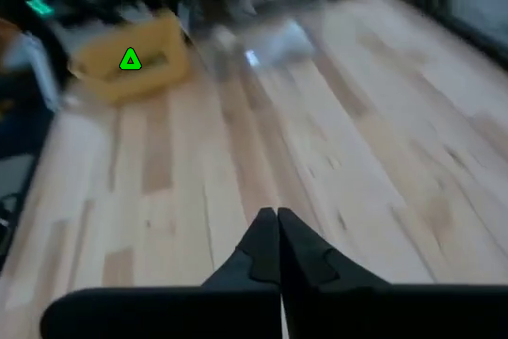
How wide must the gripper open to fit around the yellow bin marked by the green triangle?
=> 19.6 centimetres
